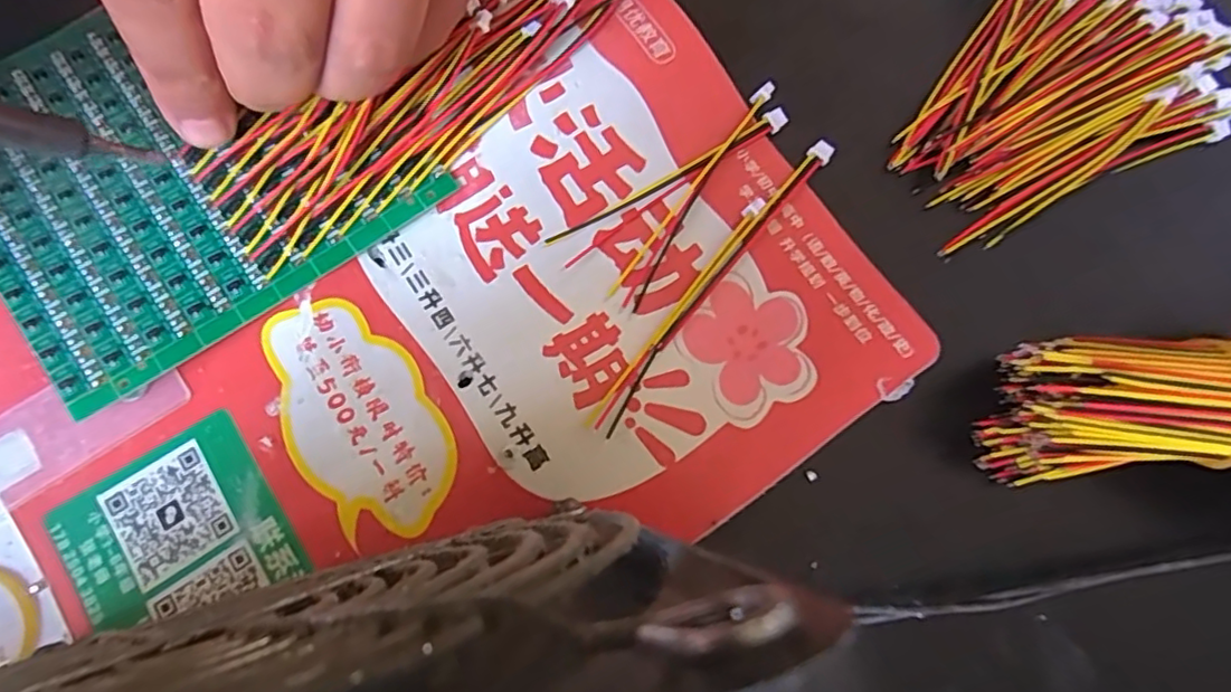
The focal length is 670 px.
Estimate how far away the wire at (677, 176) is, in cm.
16.9
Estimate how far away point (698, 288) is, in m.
0.160
